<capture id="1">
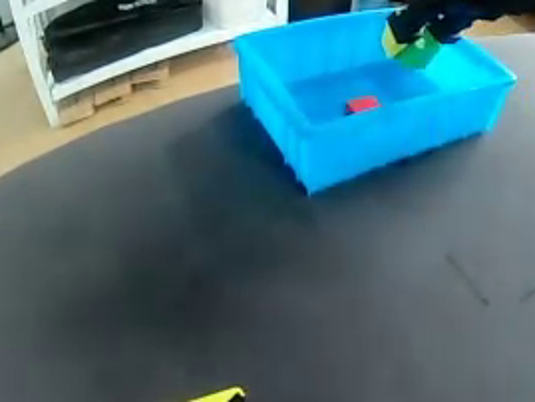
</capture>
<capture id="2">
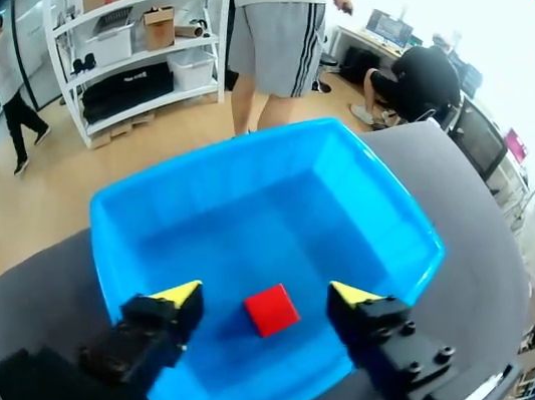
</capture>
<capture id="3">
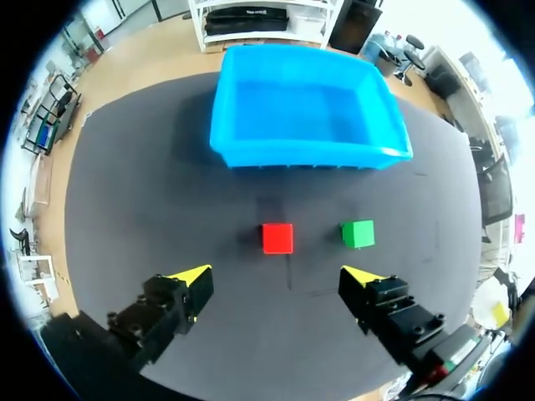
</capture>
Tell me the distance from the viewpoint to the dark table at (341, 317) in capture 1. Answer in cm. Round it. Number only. 27
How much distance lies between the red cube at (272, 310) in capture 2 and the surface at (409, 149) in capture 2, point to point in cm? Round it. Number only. 37
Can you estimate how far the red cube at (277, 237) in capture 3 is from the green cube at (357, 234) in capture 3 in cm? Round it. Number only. 9
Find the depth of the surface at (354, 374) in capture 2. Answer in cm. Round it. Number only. 13
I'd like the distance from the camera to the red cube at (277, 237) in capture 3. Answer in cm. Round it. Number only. 18
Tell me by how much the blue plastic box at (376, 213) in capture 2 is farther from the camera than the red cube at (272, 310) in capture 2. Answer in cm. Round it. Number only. 6
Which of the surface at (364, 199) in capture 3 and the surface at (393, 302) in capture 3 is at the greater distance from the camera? surface at (364, 199) in capture 3
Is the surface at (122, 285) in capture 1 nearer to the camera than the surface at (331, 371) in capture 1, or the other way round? surface at (331, 371) in capture 1
